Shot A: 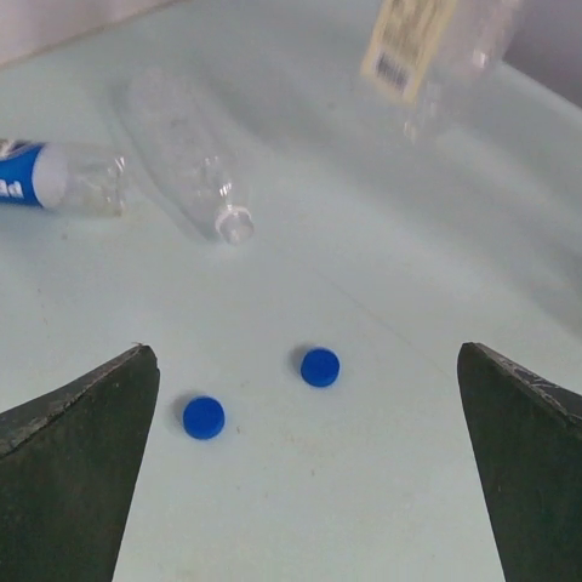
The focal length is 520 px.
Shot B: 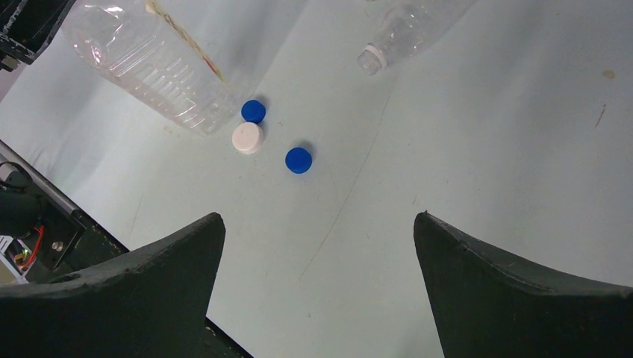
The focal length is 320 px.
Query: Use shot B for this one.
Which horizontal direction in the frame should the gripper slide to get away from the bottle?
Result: Right.
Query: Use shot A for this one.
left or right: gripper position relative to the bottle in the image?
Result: Right.
